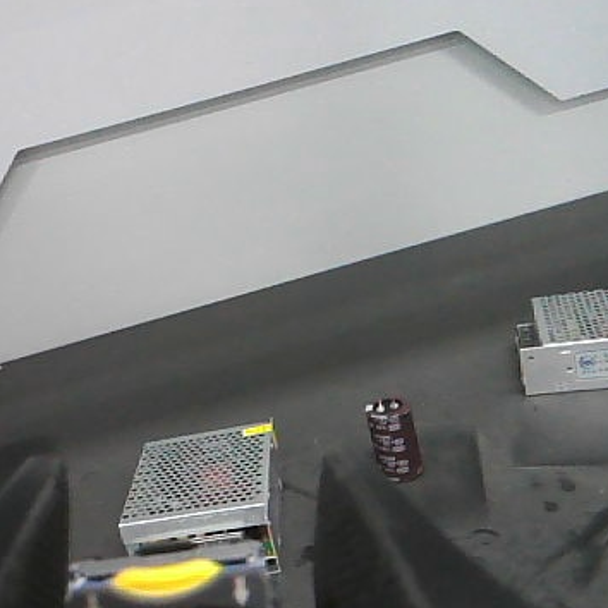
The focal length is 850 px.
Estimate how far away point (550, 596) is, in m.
0.44
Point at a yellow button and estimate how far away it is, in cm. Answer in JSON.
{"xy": [170, 581], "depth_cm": 10.7}
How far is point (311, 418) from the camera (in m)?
0.69
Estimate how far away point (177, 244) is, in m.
1.00
